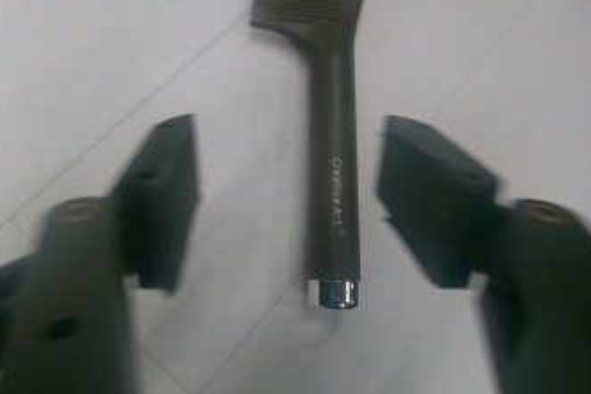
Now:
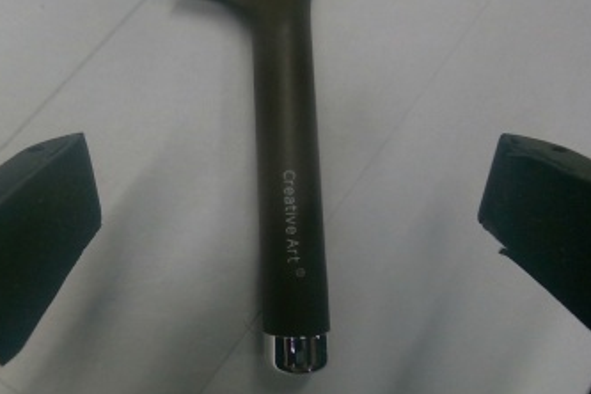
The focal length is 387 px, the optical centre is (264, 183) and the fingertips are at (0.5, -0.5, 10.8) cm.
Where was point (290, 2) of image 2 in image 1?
[340, 40]
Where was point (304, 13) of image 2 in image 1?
[350, 48]
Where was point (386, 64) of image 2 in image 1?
[407, 92]
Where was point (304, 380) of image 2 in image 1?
[331, 331]
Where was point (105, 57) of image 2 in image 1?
[197, 67]
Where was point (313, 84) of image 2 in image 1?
[355, 99]
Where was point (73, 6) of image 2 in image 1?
[176, 28]
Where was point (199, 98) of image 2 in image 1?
[265, 105]
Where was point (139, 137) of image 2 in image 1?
[218, 128]
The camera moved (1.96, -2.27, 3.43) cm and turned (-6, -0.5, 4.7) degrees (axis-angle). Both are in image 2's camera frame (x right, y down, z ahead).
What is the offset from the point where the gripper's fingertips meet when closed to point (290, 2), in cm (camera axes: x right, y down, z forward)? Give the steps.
Match in image 1: (340, 40)
Lens distortion: small
Corrected for the turn = (340, 40) rotated by (6, 0.5, -4.7) degrees = (333, -15)
Disparity in x = 333 - 290 = 43 px
Pixels from centre = 333 - 264 = 69 px
Depth = (focal length × move right - pixels from centre × move ahead) / disparity = (387 × 1.96 - 69 × 3.43) / 43 = (758.52 - 236.67) / 43 = 521.85 / 43 = 12.1 cm
Right of the camera = (x - centre x) × depth / focal length = (290 - 264) × 12.1 / 387 = 0.8 cm
Down from the camera = (y - centre y) × depth / focal length = (2 - 183) × 12.1 / 387 = -5.7 cm
Offset = (right, down, depth) - fingertips = (0.8, -5.7, 12.1) - (0.5, -0.5, 10.8) = (0.3, -5.2, 1.3) cm
Is that point where the fingertips would close? no
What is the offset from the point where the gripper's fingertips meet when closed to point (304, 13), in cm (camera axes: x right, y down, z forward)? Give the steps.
Match in image 1: (350, 48)
Lens distortion: small
Corrected for the turn = (350, 48) rotated by (6, 0.5, -4.7) degrees = (344, -7)
Disparity in x = 344 - 304 = 40 px
Pixels from centre = 344 - 264 = 80 px
Depth = (focal length × move right - pixels from centre × move ahead) / disparity = (387 × 1.96 - 80 × 3.43) / 40 = (758.52 - 274.4) / 40 = 484.12 / 40 = 12.1 cm
Right of the camera = (x - centre x) × depth / focal length = (304 - 264) × 12.1 / 387 = 1.3 cm
Down from the camera = (y - centre y) × depth / focal length = (13 - 183) × 12.1 / 387 = -5.3 cm
Offset = (right, down, depth) - fingertips = (1.3, -5.3, 12.1) - (0.5, -0.5, 10.8) = (0.8, -4.8, 1.3) cm
Is that point where the fingertips would close? no
